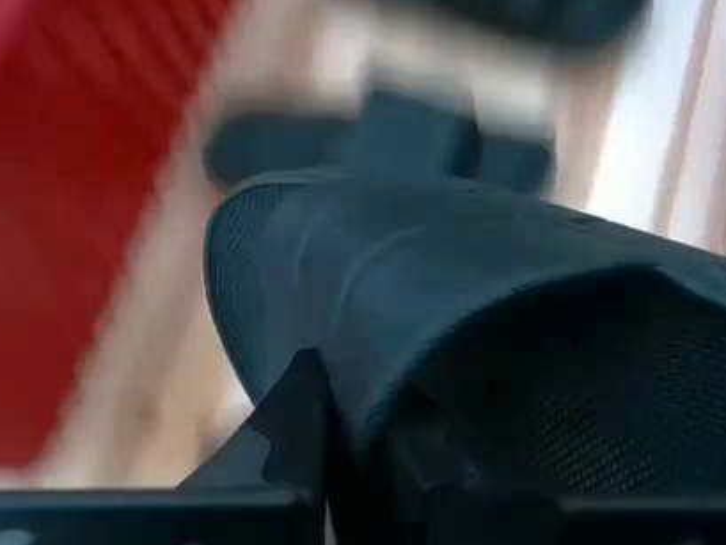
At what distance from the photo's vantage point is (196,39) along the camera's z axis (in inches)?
16.53

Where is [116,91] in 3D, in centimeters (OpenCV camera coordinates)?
(-15.5, -11.4, 34.5)

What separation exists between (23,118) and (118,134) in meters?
0.081

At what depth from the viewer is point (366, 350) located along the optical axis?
85 mm

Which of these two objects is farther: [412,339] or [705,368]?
[705,368]

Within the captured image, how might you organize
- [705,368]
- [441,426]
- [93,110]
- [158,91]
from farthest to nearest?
[158,91] > [93,110] > [705,368] > [441,426]

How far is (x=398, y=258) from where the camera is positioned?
0.312ft

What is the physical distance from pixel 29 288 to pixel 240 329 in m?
0.226

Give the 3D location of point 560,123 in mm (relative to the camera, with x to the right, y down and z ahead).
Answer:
(131, -100, 407)

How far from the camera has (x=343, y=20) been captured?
500 millimetres

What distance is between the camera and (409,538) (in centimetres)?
6.6

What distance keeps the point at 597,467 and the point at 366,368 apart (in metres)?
0.064

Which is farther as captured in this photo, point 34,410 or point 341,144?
point 341,144

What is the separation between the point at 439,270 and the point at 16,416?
1.112ft

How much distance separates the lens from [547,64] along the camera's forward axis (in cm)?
42.0

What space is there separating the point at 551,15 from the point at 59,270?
0.357 meters

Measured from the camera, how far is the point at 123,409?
15.57 inches

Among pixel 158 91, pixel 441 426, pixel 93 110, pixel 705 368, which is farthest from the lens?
pixel 158 91

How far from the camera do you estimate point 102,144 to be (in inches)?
13.49

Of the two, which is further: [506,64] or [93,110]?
[506,64]

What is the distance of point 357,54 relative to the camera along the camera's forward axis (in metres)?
0.480

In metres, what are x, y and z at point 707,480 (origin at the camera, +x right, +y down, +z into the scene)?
(0.062, 0.038, 0.112)
